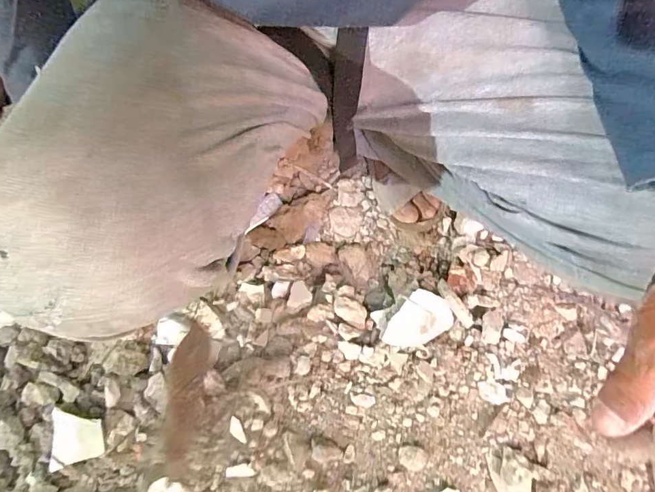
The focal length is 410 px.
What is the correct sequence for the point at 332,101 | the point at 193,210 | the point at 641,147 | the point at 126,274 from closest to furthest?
the point at 126,274
the point at 193,210
the point at 641,147
the point at 332,101

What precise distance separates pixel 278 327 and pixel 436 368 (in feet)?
0.663

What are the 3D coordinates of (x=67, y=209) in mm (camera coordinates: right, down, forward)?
(-101, -14, 160)

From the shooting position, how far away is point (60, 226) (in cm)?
16.0

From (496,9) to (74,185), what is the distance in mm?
326

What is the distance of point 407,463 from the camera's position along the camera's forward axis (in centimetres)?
46.4

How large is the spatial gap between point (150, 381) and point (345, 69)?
16.55 inches

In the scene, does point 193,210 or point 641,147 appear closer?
point 193,210

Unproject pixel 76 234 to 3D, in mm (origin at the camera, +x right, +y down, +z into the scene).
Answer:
(-98, -5, 161)

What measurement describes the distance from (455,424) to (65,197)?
0.473m

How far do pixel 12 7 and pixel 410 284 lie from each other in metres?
0.474

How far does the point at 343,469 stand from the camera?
1.567 ft

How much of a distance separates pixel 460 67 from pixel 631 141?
0.452 ft

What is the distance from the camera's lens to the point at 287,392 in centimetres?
50.0

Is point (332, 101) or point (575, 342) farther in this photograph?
point (575, 342)

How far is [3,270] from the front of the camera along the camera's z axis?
0.566 feet

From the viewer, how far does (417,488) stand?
0.471 m

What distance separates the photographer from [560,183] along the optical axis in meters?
0.258

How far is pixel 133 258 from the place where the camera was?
17.1cm

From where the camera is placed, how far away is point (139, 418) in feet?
1.601

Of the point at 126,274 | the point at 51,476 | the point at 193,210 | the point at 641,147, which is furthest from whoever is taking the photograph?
the point at 51,476

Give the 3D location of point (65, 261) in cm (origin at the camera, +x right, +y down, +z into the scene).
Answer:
(-10.5, 0.6, 16.5)

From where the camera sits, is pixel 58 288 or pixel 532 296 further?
pixel 532 296
